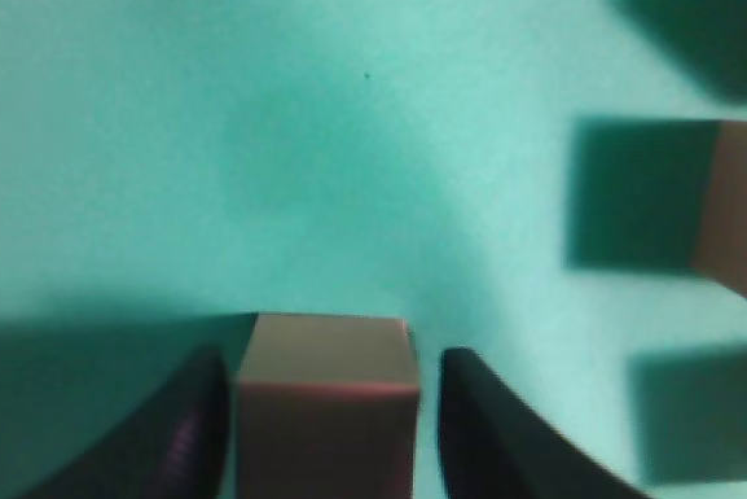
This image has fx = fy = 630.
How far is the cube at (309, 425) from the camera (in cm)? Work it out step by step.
Actual size ≈ 2.8 cm
Opposite edges: (237, 424), (414, 427)
Size in pixels = sqrt((414 - 237)^2 + (427 - 424)^2) = 177 px
Depth = focal length * actual size / size in pixels = 630 * 2.8 / 177 = 10.0 cm
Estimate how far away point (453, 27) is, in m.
0.120
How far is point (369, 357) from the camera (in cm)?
10.9
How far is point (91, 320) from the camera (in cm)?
13.4
